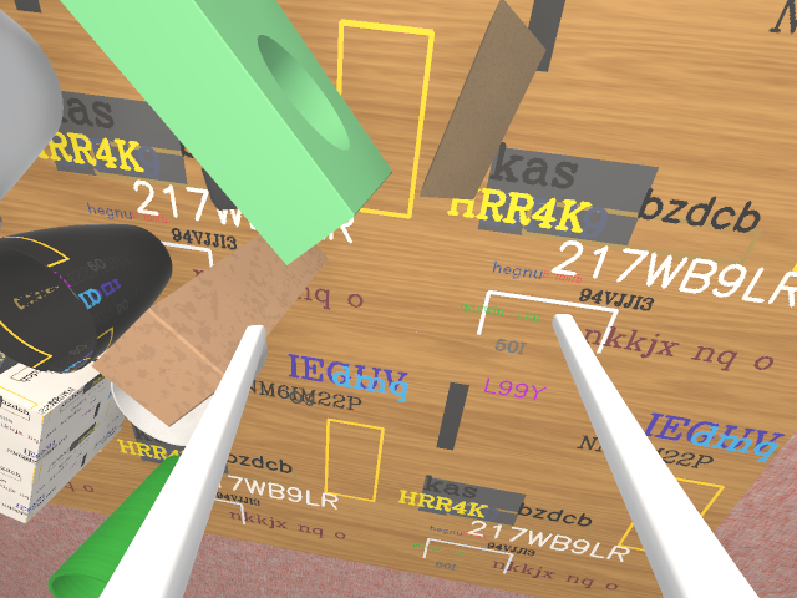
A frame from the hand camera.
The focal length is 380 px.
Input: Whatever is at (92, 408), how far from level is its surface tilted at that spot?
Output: 90°
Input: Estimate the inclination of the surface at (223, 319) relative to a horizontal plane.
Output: 90°
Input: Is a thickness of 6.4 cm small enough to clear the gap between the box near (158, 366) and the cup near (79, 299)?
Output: no
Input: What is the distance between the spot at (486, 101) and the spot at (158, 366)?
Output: 17.5 cm
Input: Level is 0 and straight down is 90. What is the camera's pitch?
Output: 63°
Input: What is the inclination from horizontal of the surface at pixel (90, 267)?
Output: 86°
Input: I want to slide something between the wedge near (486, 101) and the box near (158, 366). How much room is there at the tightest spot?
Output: 8.0 cm
